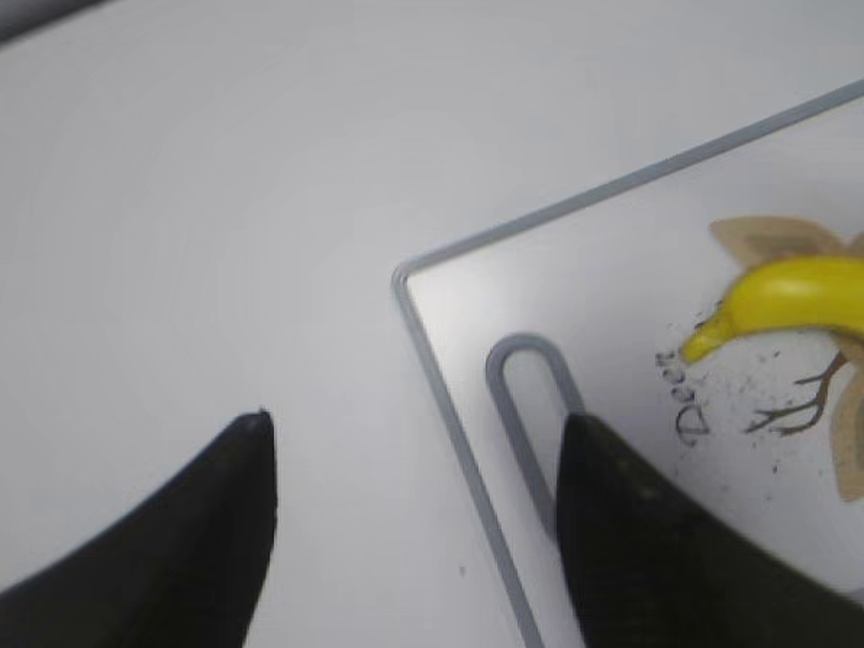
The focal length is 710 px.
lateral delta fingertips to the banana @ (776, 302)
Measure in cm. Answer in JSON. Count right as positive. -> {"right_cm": 16.1}
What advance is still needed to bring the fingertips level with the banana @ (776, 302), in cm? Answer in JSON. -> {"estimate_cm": 19.3}
